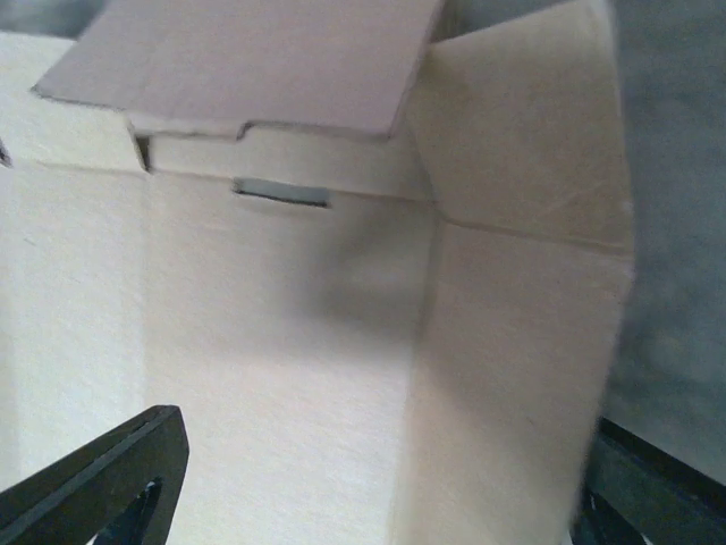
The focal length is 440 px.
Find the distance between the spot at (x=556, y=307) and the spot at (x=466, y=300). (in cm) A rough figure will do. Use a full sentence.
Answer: In the real scene, the spot at (x=556, y=307) and the spot at (x=466, y=300) are separated by 2 cm, point to point.
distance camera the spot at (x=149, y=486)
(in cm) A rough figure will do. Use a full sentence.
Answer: Seen from the camera, the spot at (x=149, y=486) lies at a depth of 8 cm.
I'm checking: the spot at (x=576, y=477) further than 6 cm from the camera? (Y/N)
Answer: Y.
